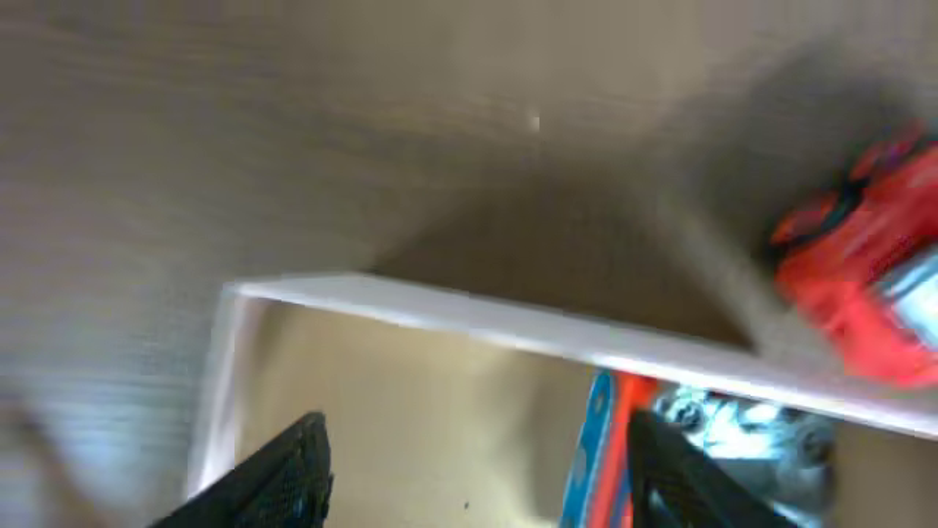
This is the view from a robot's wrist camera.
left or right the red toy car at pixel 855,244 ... right
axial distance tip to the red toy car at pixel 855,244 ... 83 mm
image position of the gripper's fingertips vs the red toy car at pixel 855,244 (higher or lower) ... lower
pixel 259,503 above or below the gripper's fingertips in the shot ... below
